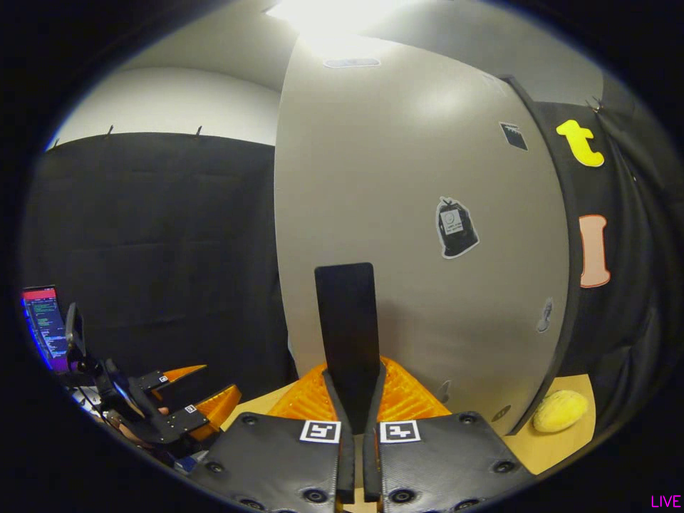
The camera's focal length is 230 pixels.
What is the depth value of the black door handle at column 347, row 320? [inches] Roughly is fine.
5in
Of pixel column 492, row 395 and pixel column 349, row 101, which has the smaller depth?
Pixel column 492, row 395
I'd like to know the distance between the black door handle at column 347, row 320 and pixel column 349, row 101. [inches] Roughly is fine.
8in
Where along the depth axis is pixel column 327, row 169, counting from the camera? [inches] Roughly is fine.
7in
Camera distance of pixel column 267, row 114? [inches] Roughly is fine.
58in
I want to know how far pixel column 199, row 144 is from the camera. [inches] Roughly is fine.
22in
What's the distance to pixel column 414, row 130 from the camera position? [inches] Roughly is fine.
6in
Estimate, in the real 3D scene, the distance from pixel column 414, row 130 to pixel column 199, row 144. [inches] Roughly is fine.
30in
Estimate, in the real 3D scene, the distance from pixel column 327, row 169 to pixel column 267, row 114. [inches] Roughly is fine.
76in
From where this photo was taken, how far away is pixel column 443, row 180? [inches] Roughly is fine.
6in
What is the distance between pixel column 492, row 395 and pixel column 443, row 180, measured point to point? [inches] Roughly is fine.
8in
